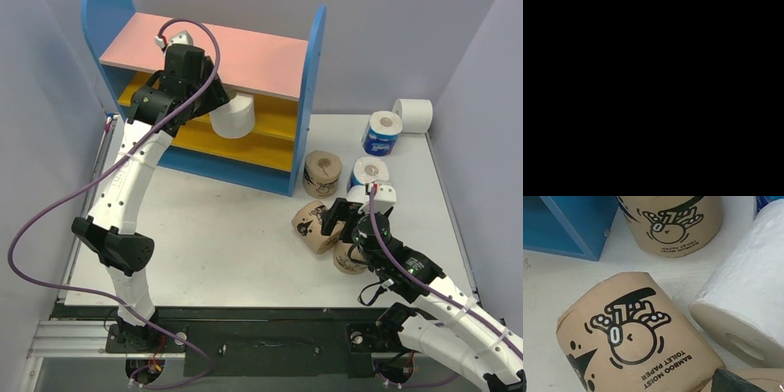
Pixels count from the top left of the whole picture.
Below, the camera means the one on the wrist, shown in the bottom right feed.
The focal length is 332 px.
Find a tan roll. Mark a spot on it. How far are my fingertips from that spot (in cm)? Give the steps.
Where the fingertips would meet: pixel (617, 373), depth ≈ 14.9 cm
Tan roll: pixel (639, 357), depth ≈ 24.0 cm
Ahead = object depth − fingertip depth = 24.0 − 14.9 = 9.1 cm
Right of the fingertips ≈ 1.4 cm
Down from the fingertips ≈ -0.1 cm
Straight-line distance = √(ahead² + right² + down²) = √(9.1² + 1.4² + (-0.1)²) = 9.2 cm
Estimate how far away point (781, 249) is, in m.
0.22
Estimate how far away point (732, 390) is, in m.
0.12
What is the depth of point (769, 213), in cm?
24.7
